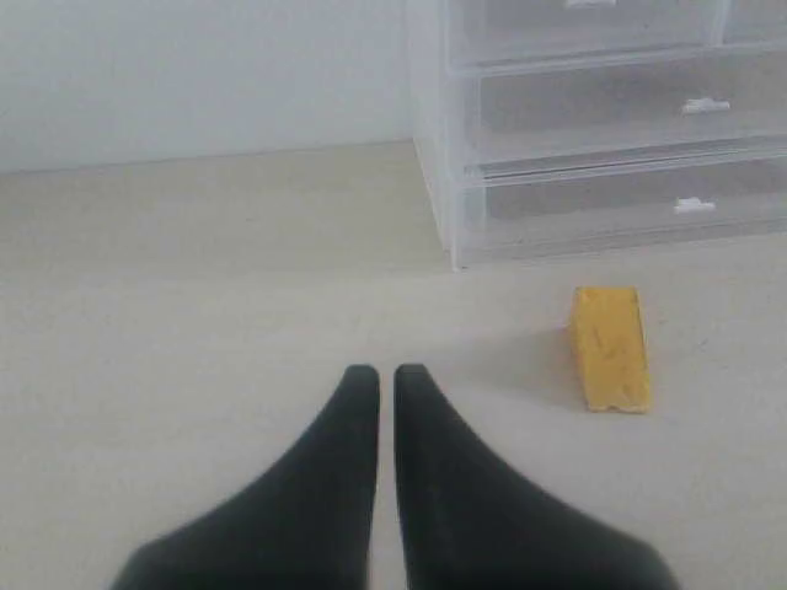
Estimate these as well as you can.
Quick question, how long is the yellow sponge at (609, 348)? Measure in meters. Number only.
0.072
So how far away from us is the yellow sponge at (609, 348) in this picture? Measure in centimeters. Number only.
35.1
